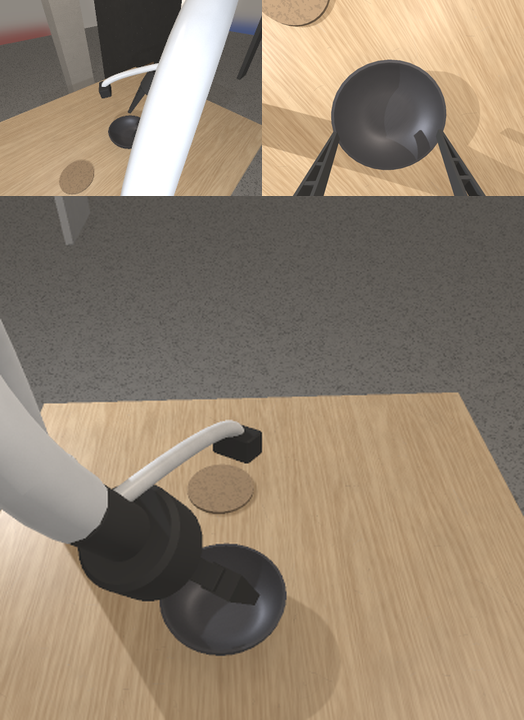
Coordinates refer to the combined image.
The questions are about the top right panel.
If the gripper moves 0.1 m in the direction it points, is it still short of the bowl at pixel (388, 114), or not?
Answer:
No
